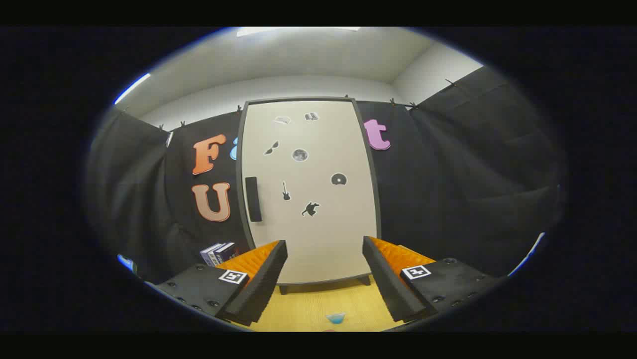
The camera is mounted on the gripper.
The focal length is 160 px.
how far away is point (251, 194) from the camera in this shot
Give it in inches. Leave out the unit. 15.3
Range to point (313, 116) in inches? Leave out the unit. 18.3
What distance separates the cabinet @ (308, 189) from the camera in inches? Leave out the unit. 17.5
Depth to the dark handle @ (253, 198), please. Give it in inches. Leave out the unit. 15.3
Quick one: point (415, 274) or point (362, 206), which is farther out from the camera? point (362, 206)
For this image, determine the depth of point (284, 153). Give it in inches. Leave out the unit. 17.4
